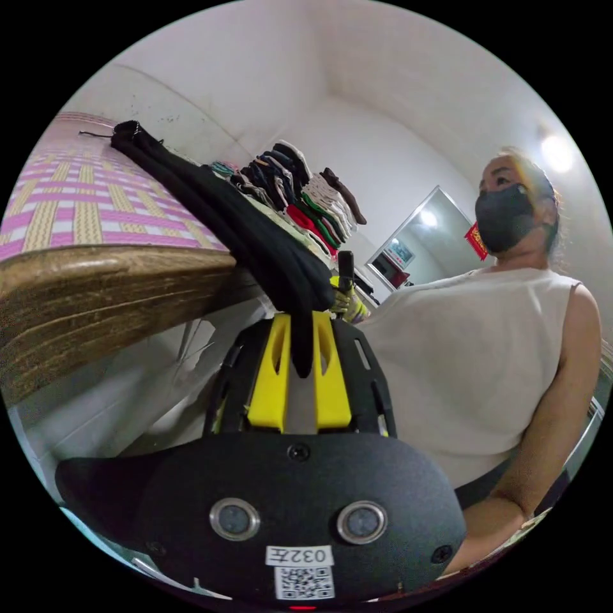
- What's the distance from my viewpoint to the spot at (401, 214)? Give it in feet. Roughly is fine.
- 5 feet.
- What's the distance from my viewpoint to the spot at (354, 164)? Give it in feet. Roughly is fine.
- 5 feet.
- What's the distance from my viewpoint to the spot at (283, 215)? Give it in feet. Roughly is fine.
- 3 feet.
- What's the distance from my viewpoint to the spot at (381, 165)? Give it in feet. Roughly is fine.
- 5 feet.
